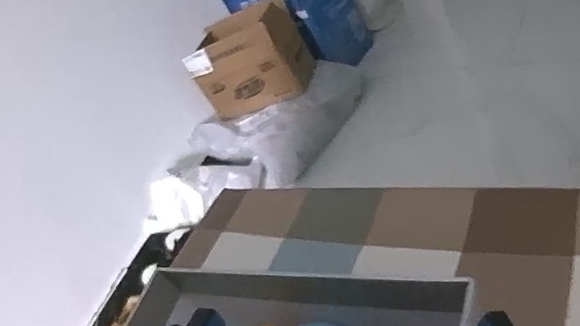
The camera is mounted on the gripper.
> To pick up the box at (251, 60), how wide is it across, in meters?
Around 0.290 meters.
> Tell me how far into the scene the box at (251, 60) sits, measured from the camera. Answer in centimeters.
Around 104.8 centimeters.
